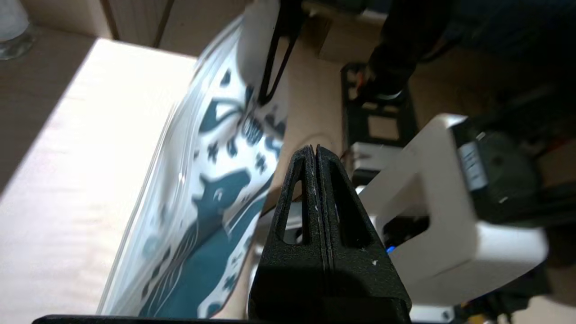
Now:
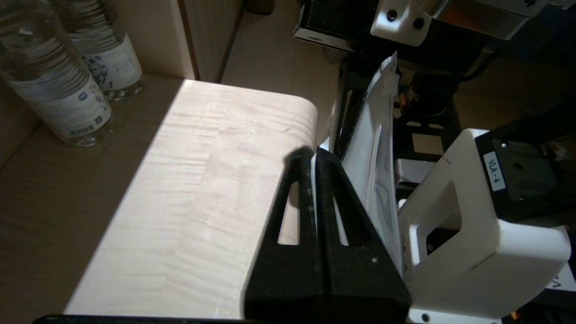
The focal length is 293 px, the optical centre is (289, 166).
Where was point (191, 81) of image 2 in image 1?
[105, 41]
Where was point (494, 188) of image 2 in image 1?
[472, 185]
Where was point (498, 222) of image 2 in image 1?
[478, 226]
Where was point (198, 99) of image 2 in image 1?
[113, 66]
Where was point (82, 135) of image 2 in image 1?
out of view
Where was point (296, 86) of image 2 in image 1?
hidden
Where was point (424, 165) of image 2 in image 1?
[380, 151]
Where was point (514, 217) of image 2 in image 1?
[495, 219]
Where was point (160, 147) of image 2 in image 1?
[57, 129]
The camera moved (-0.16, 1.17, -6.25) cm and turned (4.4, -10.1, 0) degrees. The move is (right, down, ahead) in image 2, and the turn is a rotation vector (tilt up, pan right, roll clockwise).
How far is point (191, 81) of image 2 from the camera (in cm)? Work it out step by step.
In image 1: (105, 41)
Lens distortion: small
Without the rotation = (105, 41) rotated by (-4.4, 10.1, 0) degrees = (174, 76)
Disparity in x = 174 - 191 = -17 px
Pixels from centre = 174 - 289 = -115 px
Depth = (focal length * move right - pixels from centre * move ahead) / disparity = (293 * (-0.16) - (-115) * (-6.25)) / (-17) = (-46.88 - 718.75) / (-17) = -765.63 / (-17) = 45.0 cm
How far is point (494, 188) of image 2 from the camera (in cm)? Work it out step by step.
In image 1: (472, 185)
Lens distortion: small
Without the rotation = (472, 185) rotated by (-4.4, 10.1, 0) degrees = (556, 212)
Disparity in x = 556 - 494 = 62 px
Pixels from centre = 556 - 289 = 267 px
Depth = (focal length * move right - pixels from centre * move ahead) / disparity = (293 * (-0.16) - 267 * (-6.25)) / 62 = (-46.88 - (-1668.75)) / 62 = 1621.87 / 62 = 26.2 cm
